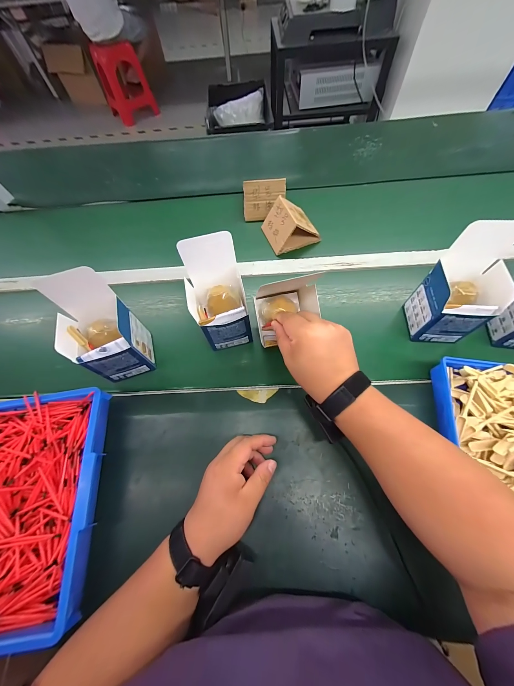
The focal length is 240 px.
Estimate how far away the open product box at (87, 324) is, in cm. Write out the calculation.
Edge pixels: (80, 266), (116, 382)
True size: about 19.0 cm
Size in pixels = sqrt((116 - 80)^2 + (382 - 266)^2) = 121 px
Distance = focal length * true size / size in pixels = 240 * 19.0 / 121 = 37.7 cm
